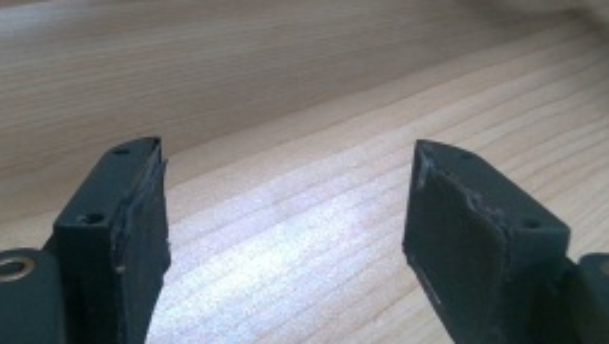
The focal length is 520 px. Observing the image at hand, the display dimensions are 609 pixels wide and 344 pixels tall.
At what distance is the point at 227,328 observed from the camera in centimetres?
13.5

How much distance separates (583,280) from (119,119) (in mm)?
140

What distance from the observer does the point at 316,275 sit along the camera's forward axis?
0.15 m

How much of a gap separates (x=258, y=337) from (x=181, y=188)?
0.05 meters

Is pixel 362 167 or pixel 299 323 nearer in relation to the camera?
pixel 299 323

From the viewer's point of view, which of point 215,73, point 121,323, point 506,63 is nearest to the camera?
point 121,323

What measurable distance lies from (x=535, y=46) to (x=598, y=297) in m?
0.23

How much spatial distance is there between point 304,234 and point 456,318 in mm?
72

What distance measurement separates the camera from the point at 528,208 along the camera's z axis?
0.09 metres

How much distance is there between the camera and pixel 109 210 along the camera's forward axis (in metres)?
0.08

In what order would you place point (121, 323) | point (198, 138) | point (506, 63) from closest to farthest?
point (121, 323) < point (198, 138) < point (506, 63)

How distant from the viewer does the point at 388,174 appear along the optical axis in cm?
18.9

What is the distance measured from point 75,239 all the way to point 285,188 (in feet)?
0.33

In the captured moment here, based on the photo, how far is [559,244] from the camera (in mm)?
79

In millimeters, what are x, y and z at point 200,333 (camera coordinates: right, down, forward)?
(-27, 42, 132)

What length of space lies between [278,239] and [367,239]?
3.0cm

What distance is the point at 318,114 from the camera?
0.648 ft

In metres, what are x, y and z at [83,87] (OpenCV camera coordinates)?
(-0.075, -0.028, 0.171)

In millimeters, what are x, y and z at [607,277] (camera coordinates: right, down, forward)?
(40, 14, 73)

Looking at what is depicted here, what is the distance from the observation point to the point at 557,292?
0.259ft

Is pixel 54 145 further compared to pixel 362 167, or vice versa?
pixel 362 167

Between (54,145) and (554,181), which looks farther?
(554,181)

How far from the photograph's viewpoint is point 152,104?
0.18 metres
